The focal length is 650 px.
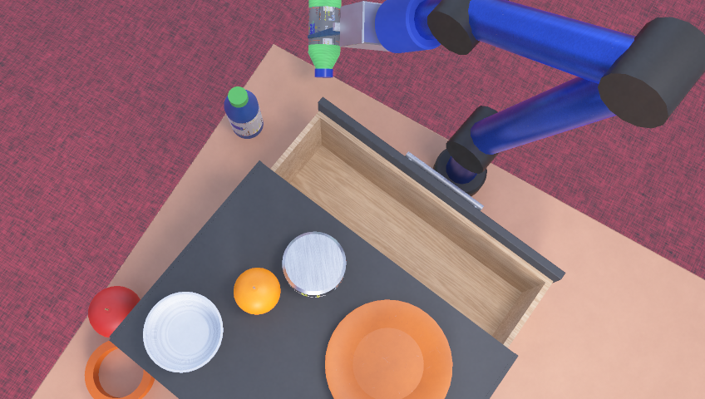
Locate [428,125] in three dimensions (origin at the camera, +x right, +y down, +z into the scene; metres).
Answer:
(0.223, -0.218, 1.912)

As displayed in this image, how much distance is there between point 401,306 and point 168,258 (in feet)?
1.36

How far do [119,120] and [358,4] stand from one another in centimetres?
122.9

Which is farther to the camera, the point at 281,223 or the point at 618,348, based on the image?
the point at 618,348

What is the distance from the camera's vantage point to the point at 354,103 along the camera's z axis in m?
1.14

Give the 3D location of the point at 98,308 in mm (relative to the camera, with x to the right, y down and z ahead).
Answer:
(-378, 163, 969)

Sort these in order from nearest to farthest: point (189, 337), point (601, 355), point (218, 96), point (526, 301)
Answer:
point (189, 337)
point (526, 301)
point (601, 355)
point (218, 96)

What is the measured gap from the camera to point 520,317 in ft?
3.03

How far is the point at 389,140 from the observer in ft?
3.69

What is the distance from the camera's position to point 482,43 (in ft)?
6.51

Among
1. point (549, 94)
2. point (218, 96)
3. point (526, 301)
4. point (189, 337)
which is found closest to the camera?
point (549, 94)

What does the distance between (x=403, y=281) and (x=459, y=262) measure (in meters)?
0.20

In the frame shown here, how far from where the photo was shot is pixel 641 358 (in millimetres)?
1041

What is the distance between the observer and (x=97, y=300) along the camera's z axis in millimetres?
976

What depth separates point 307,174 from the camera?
109.6cm

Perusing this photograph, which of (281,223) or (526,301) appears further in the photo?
(526,301)

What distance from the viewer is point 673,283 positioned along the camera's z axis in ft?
3.52

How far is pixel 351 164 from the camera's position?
3.570ft

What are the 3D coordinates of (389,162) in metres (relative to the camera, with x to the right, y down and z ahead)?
(0.055, -0.055, 0.975)

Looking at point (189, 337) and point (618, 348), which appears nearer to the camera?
point (189, 337)

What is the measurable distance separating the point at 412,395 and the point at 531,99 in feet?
1.33

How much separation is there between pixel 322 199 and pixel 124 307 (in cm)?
35.2

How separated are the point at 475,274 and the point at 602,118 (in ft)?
1.49
